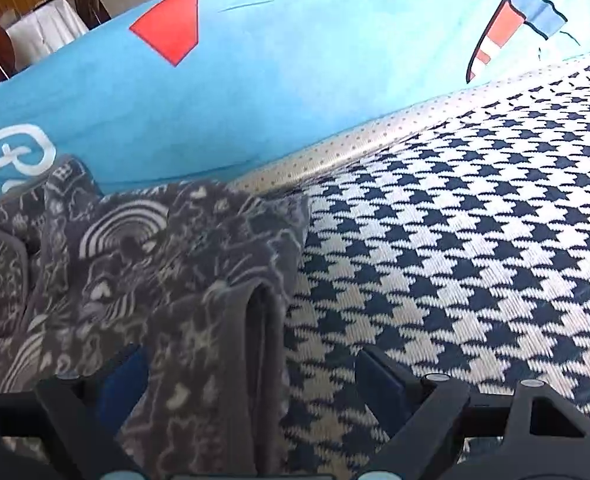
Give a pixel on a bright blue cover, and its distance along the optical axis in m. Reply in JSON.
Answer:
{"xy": [304, 37], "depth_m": 0.315}

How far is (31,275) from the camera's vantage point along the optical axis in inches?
12.29

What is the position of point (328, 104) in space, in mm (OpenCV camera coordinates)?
(27, -106, 332)

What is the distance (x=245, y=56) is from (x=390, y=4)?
12.5cm

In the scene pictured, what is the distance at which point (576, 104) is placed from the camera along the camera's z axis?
278 mm

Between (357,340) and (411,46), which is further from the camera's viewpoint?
(411,46)

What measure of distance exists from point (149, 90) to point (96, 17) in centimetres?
178.8

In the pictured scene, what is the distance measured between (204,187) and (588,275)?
0.247m

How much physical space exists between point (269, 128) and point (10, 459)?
30.9 cm

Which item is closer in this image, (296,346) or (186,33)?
(296,346)

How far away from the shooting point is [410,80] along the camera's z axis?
0.330 m

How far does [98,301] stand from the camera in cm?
26.2

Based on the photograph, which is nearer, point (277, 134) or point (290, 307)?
point (290, 307)

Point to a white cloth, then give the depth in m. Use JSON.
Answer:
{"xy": [47, 25], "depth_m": 1.434}

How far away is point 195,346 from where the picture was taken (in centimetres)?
18.4

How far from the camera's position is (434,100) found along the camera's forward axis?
0.326m

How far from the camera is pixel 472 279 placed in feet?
0.666

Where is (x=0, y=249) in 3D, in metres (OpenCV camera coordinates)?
(-0.257, 0.007, 0.323)

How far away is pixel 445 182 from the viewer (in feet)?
0.863

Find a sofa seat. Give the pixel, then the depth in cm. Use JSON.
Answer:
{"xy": [509, 225], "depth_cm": 21.8}
